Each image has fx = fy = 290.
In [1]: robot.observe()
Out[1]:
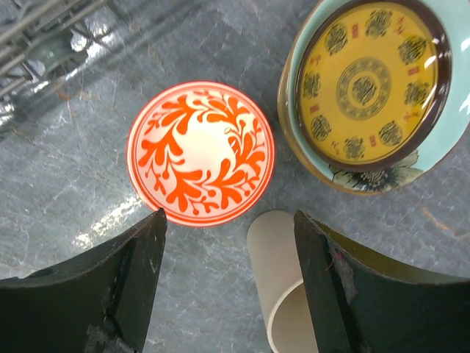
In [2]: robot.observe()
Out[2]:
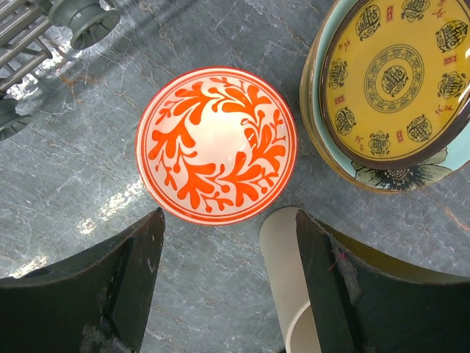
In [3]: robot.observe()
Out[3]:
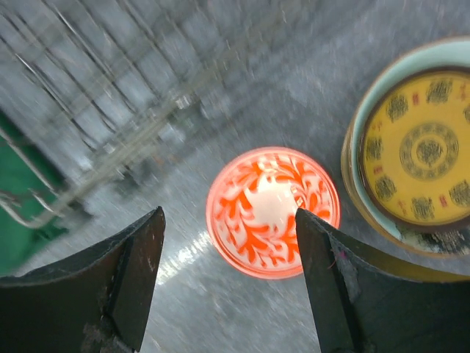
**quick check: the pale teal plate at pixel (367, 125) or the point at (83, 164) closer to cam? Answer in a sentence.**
Of the point at (83, 164) and the pale teal plate at pixel (367, 125), the one nearer the lens is the pale teal plate at pixel (367, 125).

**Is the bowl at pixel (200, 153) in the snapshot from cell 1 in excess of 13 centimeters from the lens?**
yes

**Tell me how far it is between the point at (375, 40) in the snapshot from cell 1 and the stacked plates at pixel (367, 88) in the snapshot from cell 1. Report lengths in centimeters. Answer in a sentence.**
The 3D distance between the point at (375, 40) in the snapshot from cell 1 and the stacked plates at pixel (367, 88) in the snapshot from cell 1 comes to 4.1 centimeters.

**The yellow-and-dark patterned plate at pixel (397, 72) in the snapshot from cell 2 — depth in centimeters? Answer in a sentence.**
The distance from the camera to the yellow-and-dark patterned plate at pixel (397, 72) in the snapshot from cell 2 comes out to 23.8 centimeters.

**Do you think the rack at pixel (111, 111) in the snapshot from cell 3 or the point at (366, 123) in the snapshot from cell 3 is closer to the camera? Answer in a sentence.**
Between the rack at pixel (111, 111) in the snapshot from cell 3 and the point at (366, 123) in the snapshot from cell 3, the one closer to the camera is the point at (366, 123) in the snapshot from cell 3.

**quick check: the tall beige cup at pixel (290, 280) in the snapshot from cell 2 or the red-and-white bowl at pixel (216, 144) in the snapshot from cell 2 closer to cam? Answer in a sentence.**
The tall beige cup at pixel (290, 280) in the snapshot from cell 2 and the red-and-white bowl at pixel (216, 144) in the snapshot from cell 2 differ in depth, and the closer of them is the tall beige cup.

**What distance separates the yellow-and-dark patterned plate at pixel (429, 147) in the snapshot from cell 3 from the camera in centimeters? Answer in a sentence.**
The z-distance from the camera to the yellow-and-dark patterned plate at pixel (429, 147) in the snapshot from cell 3 is 26.9 centimeters.

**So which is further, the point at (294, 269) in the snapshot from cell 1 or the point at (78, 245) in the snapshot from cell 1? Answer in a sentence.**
In terms of distance to the camera, between the point at (294, 269) in the snapshot from cell 1 and the point at (78, 245) in the snapshot from cell 1 the larger belongs to the point at (78, 245) in the snapshot from cell 1.

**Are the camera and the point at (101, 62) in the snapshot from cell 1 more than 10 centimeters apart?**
yes

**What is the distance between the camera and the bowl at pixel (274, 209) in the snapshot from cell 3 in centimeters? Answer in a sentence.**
Looking through the camera, the bowl at pixel (274, 209) in the snapshot from cell 3 is about 29.1 centimeters away.

